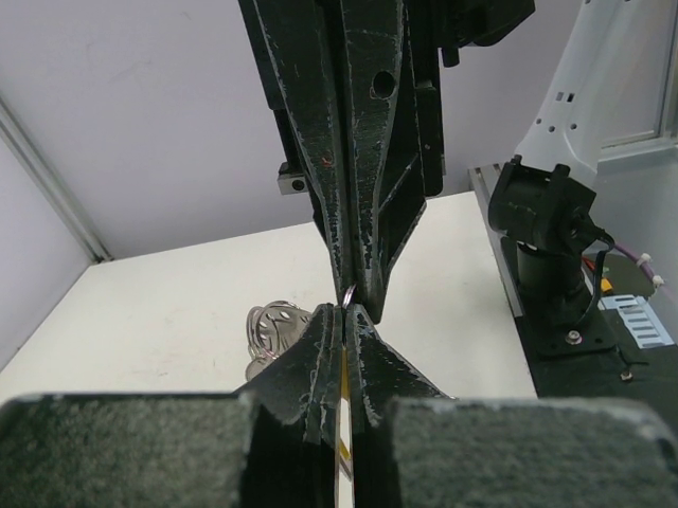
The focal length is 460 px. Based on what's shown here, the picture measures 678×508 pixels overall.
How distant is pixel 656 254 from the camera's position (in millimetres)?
495

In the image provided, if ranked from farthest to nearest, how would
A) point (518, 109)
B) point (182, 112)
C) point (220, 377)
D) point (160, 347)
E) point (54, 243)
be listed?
point (54, 243) → point (182, 112) → point (518, 109) → point (160, 347) → point (220, 377)

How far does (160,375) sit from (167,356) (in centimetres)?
3.1

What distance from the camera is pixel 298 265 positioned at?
0.661 metres

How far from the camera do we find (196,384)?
52.2 centimetres

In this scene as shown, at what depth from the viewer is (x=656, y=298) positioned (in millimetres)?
447

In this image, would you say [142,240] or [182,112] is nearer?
[182,112]

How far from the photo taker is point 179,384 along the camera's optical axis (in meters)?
0.530

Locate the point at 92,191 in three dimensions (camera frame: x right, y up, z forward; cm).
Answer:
(-44.3, 11.4, 83.3)

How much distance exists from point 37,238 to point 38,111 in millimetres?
208

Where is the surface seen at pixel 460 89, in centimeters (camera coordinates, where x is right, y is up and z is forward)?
(17.9, 24.4, 67.7)

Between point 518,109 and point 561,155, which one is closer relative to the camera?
point 561,155

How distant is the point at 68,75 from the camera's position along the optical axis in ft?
2.349

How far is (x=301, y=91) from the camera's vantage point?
16.8cm

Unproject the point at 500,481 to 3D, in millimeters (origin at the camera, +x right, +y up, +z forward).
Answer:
(11, -15, 30)

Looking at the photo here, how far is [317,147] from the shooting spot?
0.164 metres

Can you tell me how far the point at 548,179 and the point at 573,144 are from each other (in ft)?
0.117

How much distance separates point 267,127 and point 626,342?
570mm

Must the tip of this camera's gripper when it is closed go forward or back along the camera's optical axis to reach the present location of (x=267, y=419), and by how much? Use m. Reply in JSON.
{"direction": "back", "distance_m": 0.109}

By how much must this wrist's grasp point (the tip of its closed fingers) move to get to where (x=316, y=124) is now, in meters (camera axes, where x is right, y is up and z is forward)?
(-0.010, 0.066, 0.016)

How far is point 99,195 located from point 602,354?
2.692ft

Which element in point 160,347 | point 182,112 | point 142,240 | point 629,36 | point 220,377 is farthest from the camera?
point 142,240

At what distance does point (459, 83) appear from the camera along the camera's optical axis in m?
0.672

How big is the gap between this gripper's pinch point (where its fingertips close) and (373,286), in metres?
0.014

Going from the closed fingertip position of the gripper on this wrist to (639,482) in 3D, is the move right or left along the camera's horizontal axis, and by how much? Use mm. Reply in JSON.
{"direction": "right", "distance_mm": 18}

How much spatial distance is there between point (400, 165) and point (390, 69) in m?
0.041

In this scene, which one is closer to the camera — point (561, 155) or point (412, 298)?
point (561, 155)
